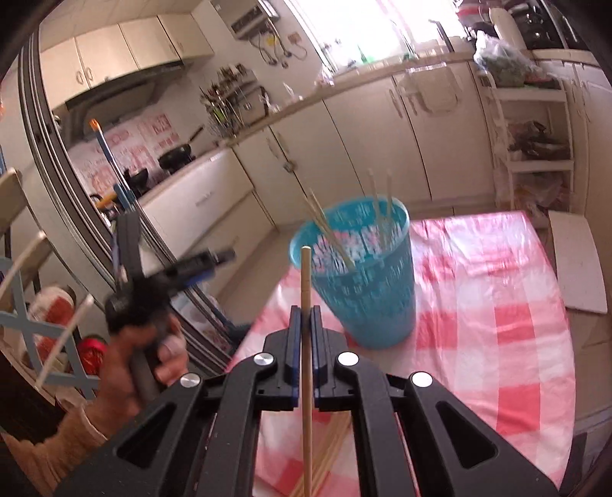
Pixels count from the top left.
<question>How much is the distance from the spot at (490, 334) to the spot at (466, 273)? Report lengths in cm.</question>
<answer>I'd say 11.1 cm.</answer>
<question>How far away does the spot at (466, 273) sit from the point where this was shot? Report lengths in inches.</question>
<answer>It's roughly 11.7 in from the lens.</answer>
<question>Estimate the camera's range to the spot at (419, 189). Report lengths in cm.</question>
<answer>Roughly 109.2 cm from the viewpoint.</answer>
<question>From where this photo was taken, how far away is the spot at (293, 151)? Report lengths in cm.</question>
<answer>Close to 125.8 cm.</answer>
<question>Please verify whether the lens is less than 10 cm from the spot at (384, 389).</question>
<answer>Yes</answer>
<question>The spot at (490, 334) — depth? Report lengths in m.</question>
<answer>Around 0.211 m.</answer>
